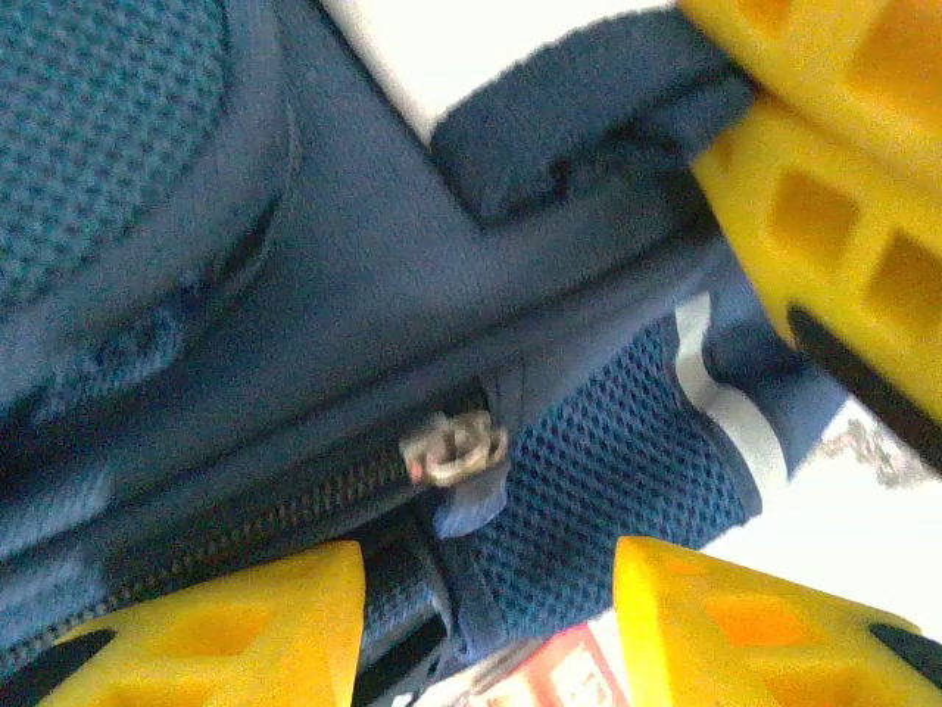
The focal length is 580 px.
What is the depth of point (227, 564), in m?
0.077
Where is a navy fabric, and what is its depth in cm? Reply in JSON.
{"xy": [636, 92], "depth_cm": 6.3}
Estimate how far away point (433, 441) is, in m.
0.080
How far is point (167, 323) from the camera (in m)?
0.063
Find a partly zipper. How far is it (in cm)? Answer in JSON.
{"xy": [449, 449], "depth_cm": 8.1}
